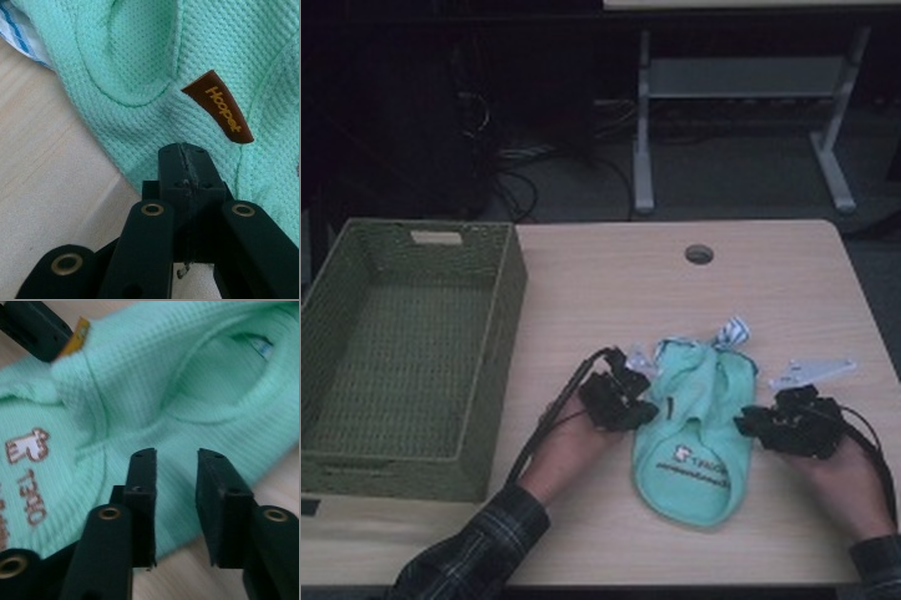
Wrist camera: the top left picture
Of the surface at column 287, row 166 and the surface at column 285, row 87, the camera is farther from the surface at column 287, row 166.
A string stretched from the garment near column 279, row 94 to the surface at column 167, row 59 would measure 4.3 cm.
The real-world distance between the surface at column 148, row 51 and the surface at column 216, row 252 is approximately 8.0 cm.
Along the camera's viewing axis, the surface at column 209, row 148 is 9.6 cm out.
From where the picture was taken, the garment near column 279, row 94 is about 9.7 cm away.
The surface at column 148, row 51 has a depth from the camera of 11.1 cm.
Comparing the surface at column 167, row 59 with the surface at column 216, row 252, the nearer to the camera is the surface at column 216, row 252.
